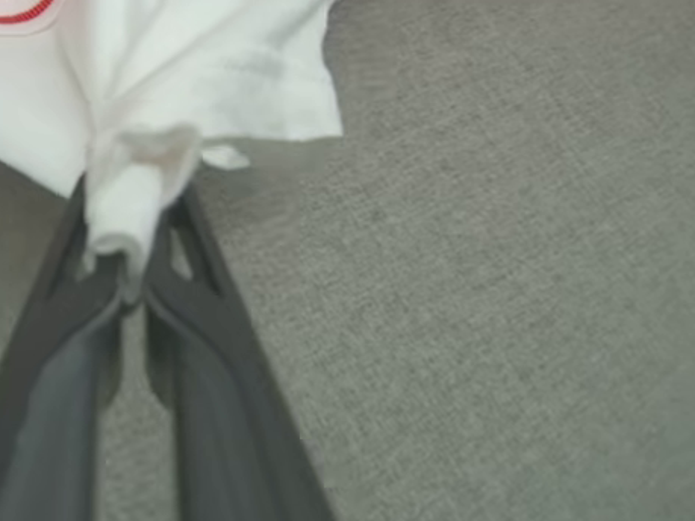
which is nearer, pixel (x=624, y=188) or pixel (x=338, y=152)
pixel (x=338, y=152)
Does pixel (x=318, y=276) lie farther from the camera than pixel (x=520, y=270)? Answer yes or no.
no
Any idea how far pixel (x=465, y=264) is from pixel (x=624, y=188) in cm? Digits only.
6.7
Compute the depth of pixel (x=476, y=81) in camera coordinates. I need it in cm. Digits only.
23.8
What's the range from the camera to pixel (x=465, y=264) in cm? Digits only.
20.9
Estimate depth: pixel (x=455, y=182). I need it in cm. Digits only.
21.8
